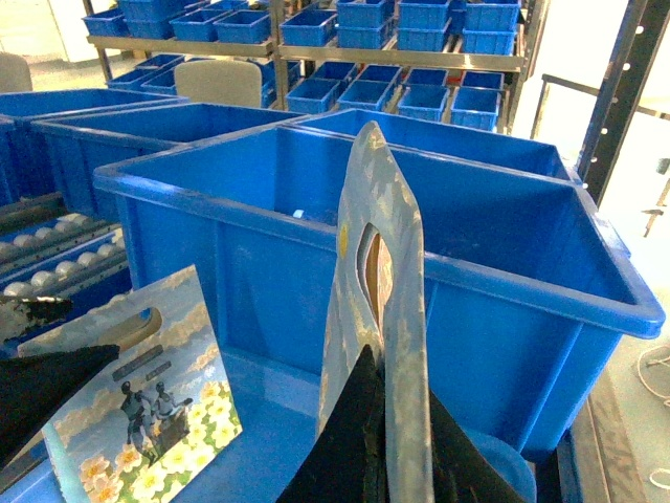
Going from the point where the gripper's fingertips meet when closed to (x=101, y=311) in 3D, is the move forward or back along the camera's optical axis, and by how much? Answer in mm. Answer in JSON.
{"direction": "forward", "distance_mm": 147}

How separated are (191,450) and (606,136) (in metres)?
0.727

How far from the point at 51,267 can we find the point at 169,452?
1.452ft

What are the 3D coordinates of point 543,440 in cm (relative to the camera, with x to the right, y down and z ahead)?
(16.5, 14.9, 34.0)

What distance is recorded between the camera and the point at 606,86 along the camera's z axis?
639 millimetres

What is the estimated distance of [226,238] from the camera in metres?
0.356

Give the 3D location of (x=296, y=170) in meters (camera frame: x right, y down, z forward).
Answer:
(-0.078, -0.150, 0.707)

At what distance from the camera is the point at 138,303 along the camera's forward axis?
270 mm

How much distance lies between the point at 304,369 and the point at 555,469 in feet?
0.770

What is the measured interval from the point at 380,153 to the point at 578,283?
376 mm

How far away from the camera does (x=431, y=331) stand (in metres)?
0.322

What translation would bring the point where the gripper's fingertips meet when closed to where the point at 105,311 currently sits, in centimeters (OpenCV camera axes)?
(-15.2, 0.9, 14.9)

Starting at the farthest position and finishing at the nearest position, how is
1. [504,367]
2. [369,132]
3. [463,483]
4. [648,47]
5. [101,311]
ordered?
[648,47]
[504,367]
[101,311]
[369,132]
[463,483]

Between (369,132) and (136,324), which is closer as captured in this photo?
(369,132)

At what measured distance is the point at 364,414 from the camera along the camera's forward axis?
0.236ft

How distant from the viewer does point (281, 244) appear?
34.0cm

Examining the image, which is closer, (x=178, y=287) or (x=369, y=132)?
(x=369, y=132)

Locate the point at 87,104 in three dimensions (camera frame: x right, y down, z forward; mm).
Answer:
(-605, -367, 983)

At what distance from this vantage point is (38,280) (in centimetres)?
56.1

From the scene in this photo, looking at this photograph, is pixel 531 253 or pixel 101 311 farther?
pixel 531 253

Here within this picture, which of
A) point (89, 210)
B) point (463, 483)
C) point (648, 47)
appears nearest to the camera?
point (463, 483)

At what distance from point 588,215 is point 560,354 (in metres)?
0.238

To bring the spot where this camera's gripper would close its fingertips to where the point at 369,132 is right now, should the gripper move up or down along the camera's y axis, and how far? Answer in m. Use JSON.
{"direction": "up", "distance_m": 0.065}

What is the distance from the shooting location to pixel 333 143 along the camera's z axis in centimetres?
67.2

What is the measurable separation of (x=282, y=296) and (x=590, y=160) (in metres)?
0.602

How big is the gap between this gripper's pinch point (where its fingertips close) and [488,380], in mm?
259

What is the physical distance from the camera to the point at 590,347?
28.9 centimetres
